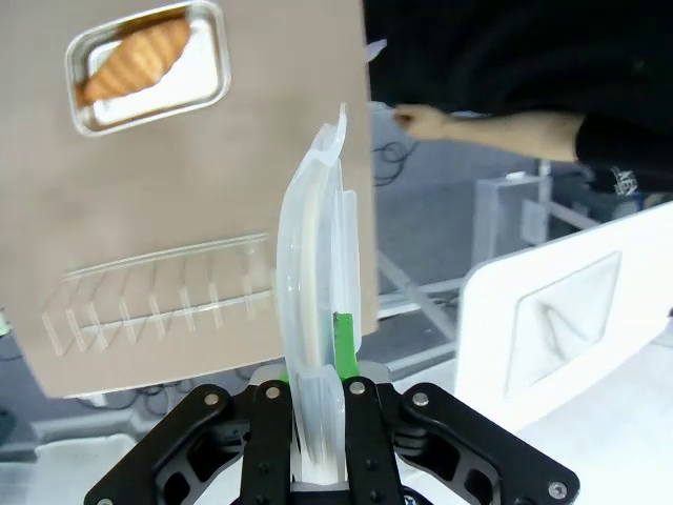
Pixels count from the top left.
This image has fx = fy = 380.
Is pixel (203,104) further away from the camera than the roll at (137,59)? Write 1 for yes and 0 for no.
1
Camera distance of pixel (187,193) in cm? Number only.
46.3
What distance is pixel (528,317) from the camera at in cm? Number only.
76.2
What's the camera's distance to pixel (536,200) in cm? Number only.
172.4
At what distance from the camera does pixel (194,121) appear in cm? Number only.
43.5
Camera distance of pixel (156,29) in cm? Number only.
35.0
